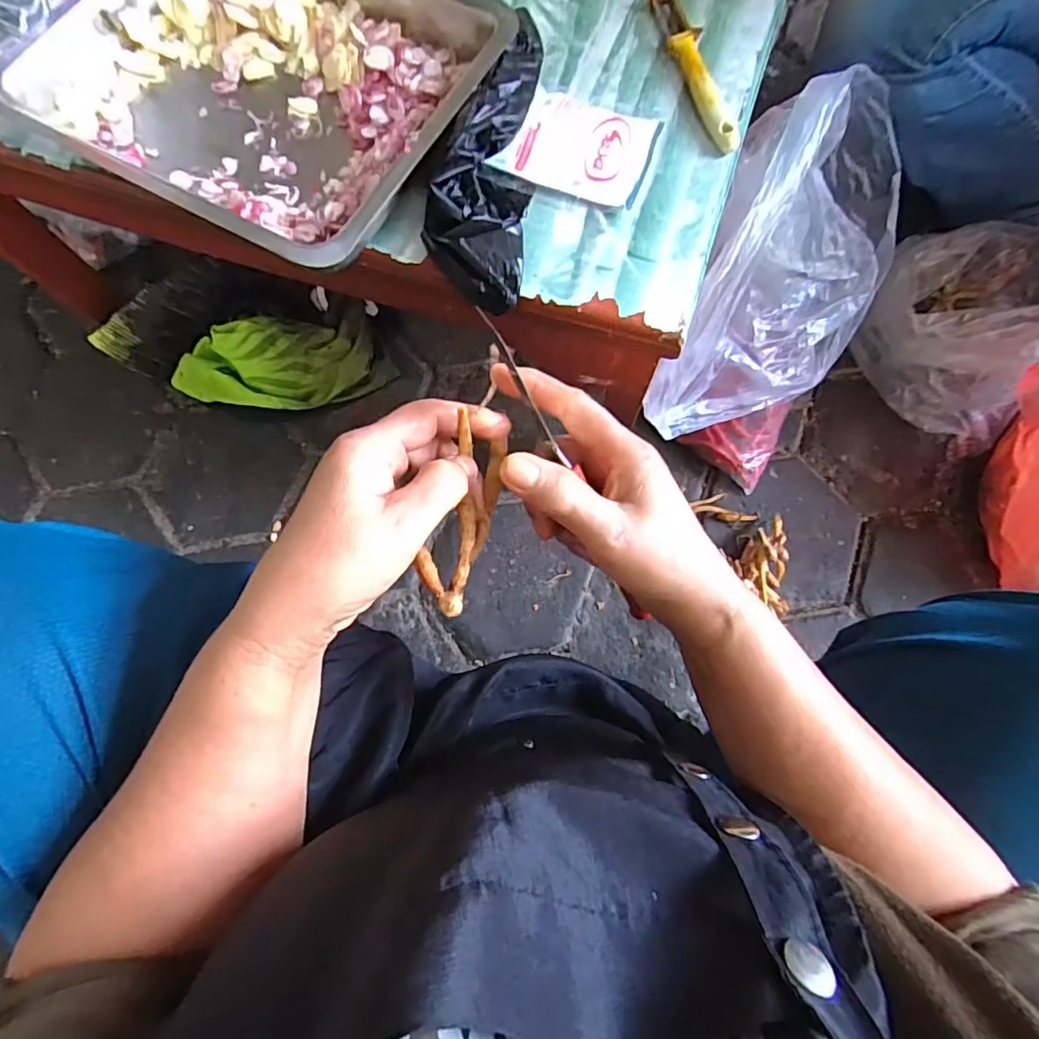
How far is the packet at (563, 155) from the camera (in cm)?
44.5
